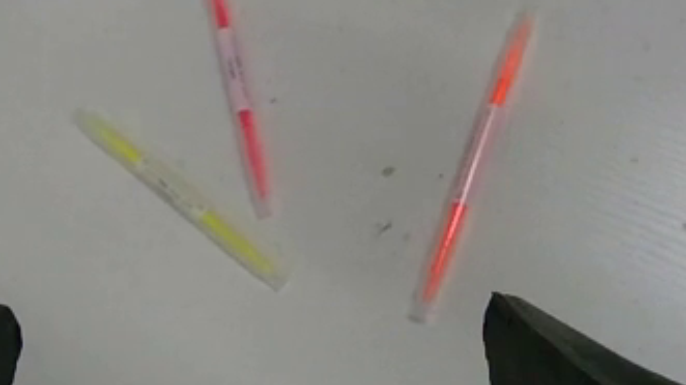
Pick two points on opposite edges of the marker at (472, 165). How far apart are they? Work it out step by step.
True size ≈ 15.2 cm
Endpoints: (415, 319), (529, 13)
Size in the image = √((529 - 415)² + (319 - 13)²) = 327 px
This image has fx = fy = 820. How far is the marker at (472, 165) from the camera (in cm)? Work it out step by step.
Distance = focal length · true size / size in the image = 820 · 15.2 / 327 = 38.1 cm
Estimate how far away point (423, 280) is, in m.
0.36
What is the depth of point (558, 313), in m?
0.34
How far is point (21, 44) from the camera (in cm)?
46.7
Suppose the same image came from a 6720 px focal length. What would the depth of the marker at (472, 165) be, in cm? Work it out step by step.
Distance = focal length · true size / size in the image = 6720 · 15.2 / 327 = 312.4 cm
